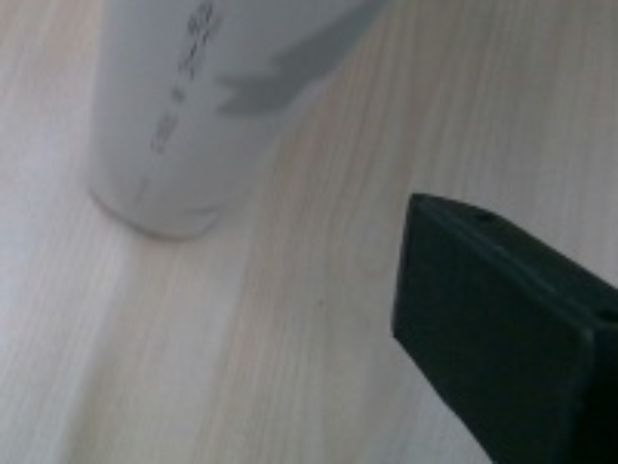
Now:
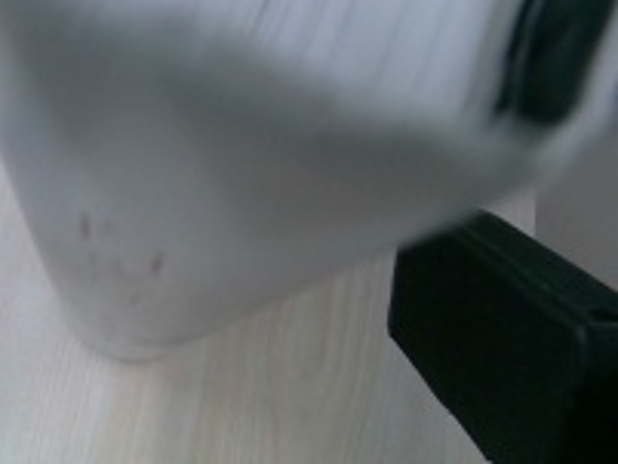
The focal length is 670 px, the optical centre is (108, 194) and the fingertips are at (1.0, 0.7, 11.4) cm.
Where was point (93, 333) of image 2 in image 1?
[119, 196]
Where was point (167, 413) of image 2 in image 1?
[197, 304]
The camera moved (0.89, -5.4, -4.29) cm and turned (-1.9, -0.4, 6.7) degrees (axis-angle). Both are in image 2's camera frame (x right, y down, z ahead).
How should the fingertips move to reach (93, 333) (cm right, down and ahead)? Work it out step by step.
Same point in image 1: (119, 196)
Lens distortion: small
Without the rotation = (119, 196) rotated by (1.9, 0.4, -6.7) degrees = (123, 172)
Shift in y = 172 - 333 = -161 px
Pixels from centre = 172 - 194 = -22 px
Depth = (focal length * move down - pixels from centre * move ahead) / shift = (670 * (-5.4) - (-22) * (-4.29)) / (-161) = (-3618 - 94.38) / (-161) = -3712.38 / (-161) = 23.1 cm
Right of the camera = (x - centre x) * depth / focal length = (93 - 108) * 23.1 / 670 = -0.5 cm
Down from the camera = (y - centre y) * depth / focal length = (333 - 194) * 23.1 / 670 = 4.8 cm
Offset = (right, down, depth) - fingertips = (-0.5, 4.8, 23.1) - (1.0, 0.7, 11.4) = (-1.5, 4.1, 11.7) cm
Between the fingers? no
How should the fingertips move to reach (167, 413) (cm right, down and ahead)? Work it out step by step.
Same point in image 1: (197, 304)
Lens distortion: small
Without the rotation = (197, 304) rotated by (1.9, 0.4, -6.7) degrees = (212, 270)
Shift in y = 270 - 413 = -143 px
Pixels from centre = 270 - 194 = 76 px
Depth = (focal length * move down - pixels from centre * move ahead) / shift = (670 * (-5.4) - 76 * (-4.29)) / (-143) = (-3618 - (-326.04)) / (-143) = -3291.96 / (-143) = 23.0 cm
Right of the camera = (x - centre x) * depth / focal length = (167 - 108) * 23.0 / 670 = 2.0 cm
Down from the camera = (y - centre y) * depth / focal length = (413 - 194) * 23.0 / 670 = 7.5 cm
Offset = (right, down, depth) - fingertips = (2.0, 7.5, 23.0) - (1.0, 0.7, 11.4) = (1.0, 6.8, 11.6) cm
Between the fingers? no
